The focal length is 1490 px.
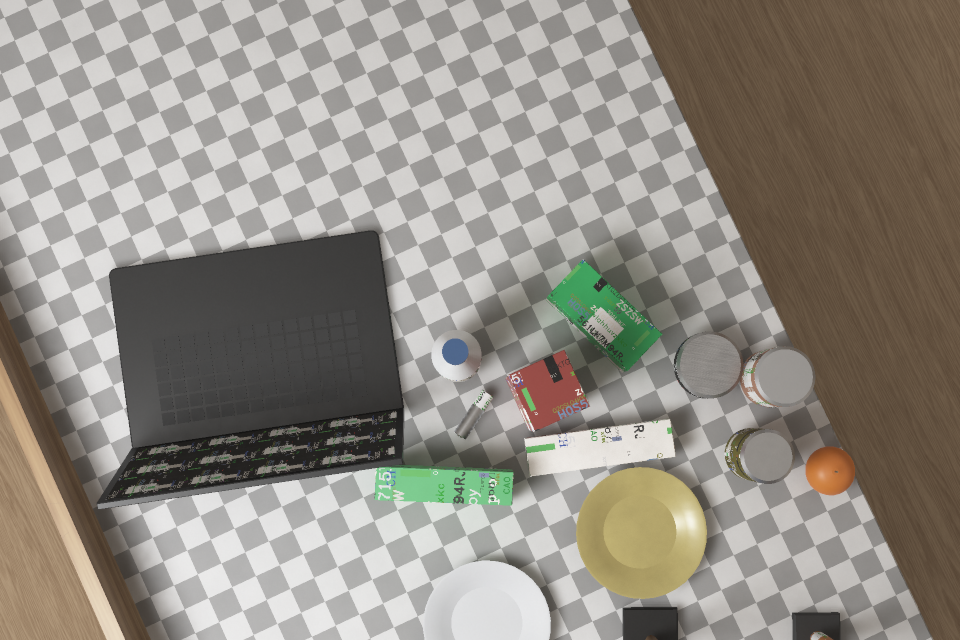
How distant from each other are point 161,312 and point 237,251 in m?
0.125

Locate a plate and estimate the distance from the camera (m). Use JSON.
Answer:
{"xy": [641, 533], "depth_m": 1.899}

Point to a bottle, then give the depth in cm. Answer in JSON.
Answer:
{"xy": [456, 355], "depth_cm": 168.5}

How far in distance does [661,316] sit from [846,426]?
0.781 metres

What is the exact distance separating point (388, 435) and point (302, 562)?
0.237 meters

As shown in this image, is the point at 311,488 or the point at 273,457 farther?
the point at 311,488

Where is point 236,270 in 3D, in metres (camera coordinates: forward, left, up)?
(1.911, 0.313, 0.064)

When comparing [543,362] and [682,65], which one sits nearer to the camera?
[543,362]

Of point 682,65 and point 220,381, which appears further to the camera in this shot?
point 682,65

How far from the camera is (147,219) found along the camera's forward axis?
1.927 m

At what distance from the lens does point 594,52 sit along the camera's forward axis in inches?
76.43

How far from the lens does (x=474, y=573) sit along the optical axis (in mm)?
1884

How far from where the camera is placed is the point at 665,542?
1898 millimetres

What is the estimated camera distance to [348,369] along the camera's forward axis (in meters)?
1.903

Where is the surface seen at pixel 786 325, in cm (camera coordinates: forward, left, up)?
(257.6, -53.1, -1.0)

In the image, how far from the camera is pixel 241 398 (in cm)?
190.0

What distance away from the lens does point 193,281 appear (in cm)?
191.0

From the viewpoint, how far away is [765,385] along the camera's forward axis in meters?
1.805

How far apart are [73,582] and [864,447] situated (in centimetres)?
137.8
